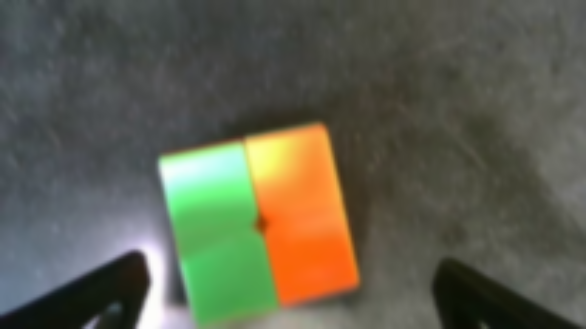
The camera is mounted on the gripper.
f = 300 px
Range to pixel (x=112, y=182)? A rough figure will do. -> 13 cm
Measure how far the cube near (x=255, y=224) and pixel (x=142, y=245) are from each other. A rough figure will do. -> 6 cm
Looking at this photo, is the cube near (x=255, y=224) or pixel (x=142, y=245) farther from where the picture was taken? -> pixel (x=142, y=245)
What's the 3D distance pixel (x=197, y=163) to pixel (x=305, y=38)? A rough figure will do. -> 8 cm
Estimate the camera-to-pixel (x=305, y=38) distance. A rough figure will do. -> 14 cm
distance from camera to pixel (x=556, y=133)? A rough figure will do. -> 15 cm
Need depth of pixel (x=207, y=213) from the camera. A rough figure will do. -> 11 cm
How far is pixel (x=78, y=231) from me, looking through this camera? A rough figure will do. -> 13 cm
